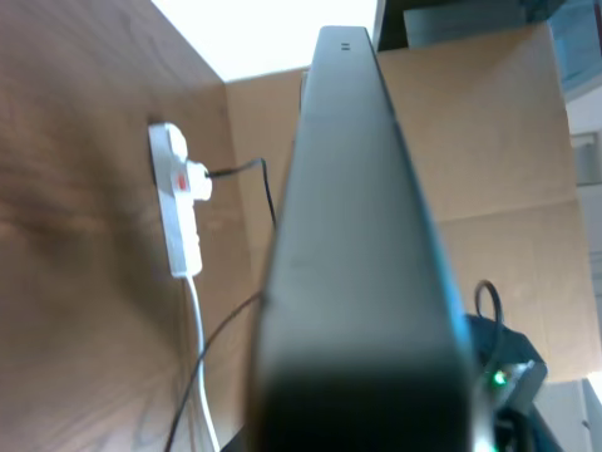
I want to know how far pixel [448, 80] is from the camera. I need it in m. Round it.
0.91 m
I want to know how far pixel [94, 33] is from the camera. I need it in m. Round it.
0.47 m
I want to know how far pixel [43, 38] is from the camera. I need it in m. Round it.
0.38 m
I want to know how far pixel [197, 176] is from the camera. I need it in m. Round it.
0.57 m
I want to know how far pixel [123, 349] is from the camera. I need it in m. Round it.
0.44 m
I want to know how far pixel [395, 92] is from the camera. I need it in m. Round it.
0.92 m
